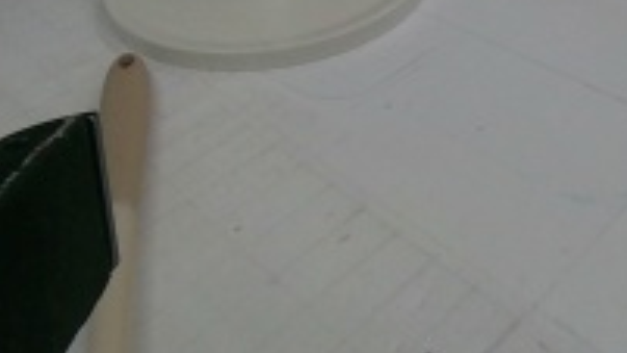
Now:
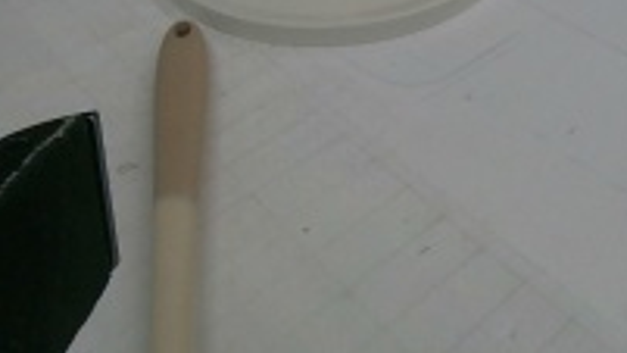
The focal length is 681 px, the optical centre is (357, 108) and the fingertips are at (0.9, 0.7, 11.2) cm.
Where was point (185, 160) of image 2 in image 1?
[127, 175]
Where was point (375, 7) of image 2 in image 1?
[304, 32]
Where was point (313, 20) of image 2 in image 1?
[247, 46]
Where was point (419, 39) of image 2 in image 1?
[346, 58]
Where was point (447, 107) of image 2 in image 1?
[369, 116]
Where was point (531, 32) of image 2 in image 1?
[448, 47]
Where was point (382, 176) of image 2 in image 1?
[307, 178]
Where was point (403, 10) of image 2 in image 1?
[330, 34]
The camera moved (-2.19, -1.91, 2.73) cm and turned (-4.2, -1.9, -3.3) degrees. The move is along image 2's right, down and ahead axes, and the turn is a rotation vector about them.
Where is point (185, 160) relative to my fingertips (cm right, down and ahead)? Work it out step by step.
Match in image 1: (127, 175)
Lens distortion: small
Without the rotation = (127, 175) rotated by (4.2, 1.9, 3.3) degrees = (151, 112)
Parallax in y = 112 - 160 = -48 px
Pixels from centre = 112 - 108 = 4 px
Depth = (focal length * move down - pixels from centre * move ahead) / parallax = (681 * (-1.91) - 4 * 2.73) / (-48) = (-1300.71 - 10.92) / (-48) = -1311.63 / (-48) = 27.3 cm
Right of the camera = (x - centre x) * depth / focal length = (185 - 357) * 27.3 / 681 = -6.9 cm
Down from the camera = (y - centre y) * depth / focal length = (160 - 108) * 27.3 / 681 = 2.1 cm
Offset = (right, down, depth) - fingertips = (-6.9, 2.1, 27.3) - (0.9, 0.7, 11.2) = (-7.8, 1.4, 16.1) cm
Between the fingers? no
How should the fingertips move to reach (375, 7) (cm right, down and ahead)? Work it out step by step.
Match in image 1: (304, 32)
Lens distortion: small
Without the rotation = (304, 32) rotated by (4.2, 1.9, 3.3) degrees = (332, -21)
Parallax in x = 332 - 375 = -43 px
Pixels from centre = 332 - 357 = -25 px
Depth = (focal length * move right - pixels from centre * move ahead) / parallax = (681 * (-2.19) - (-25) * 2.73) / (-43) = (-1491.39 - (-68.25)) / (-43) = -1423.14 / (-43) = 33.1 cm
Right of the camera = (x - centre x) * depth / focal length = (375 - 357) * 33.1 / 681 = 0.9 cm
Down from the camera = (y - centre y) * depth / focal length = (7 - 108) * 33.1 / 681 = -4.9 cm
Offset = (right, down, depth) - fingertips = (0.9, -4.9, 33.1) - (0.9, 0.7, 11.2) = (0.0, -5.6, 21.9) cm
Between the fingers? no
